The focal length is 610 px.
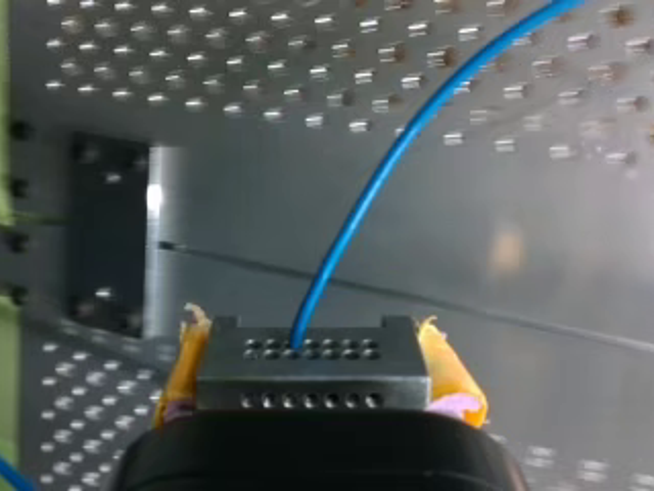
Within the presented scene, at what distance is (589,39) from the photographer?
23.3 cm

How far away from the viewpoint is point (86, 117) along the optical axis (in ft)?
0.994

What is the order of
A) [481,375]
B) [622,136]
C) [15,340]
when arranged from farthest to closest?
1. [15,340]
2. [481,375]
3. [622,136]

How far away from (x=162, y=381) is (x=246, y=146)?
0.422 feet

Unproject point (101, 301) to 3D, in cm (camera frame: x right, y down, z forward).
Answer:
(-11.6, 2.9, 31.1)

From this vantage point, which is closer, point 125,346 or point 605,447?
point 605,447

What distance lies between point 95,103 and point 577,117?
0.715ft

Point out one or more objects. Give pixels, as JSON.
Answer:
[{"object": "connector", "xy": [311, 381]}, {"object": "blue cable", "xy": [368, 195]}]

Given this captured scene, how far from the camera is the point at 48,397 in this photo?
337mm

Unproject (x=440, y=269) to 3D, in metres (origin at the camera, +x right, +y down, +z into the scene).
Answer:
(0.048, 0.010, 0.261)

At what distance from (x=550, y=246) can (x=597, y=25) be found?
82 mm

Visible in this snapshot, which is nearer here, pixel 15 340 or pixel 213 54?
pixel 213 54

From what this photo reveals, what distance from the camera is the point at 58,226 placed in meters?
0.318

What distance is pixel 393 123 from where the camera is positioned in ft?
0.847

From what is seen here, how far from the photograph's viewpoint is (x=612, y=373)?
246 mm

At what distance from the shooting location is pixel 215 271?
0.294 metres

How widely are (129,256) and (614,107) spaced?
0.222 metres

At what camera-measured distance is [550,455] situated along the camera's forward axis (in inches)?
10.14
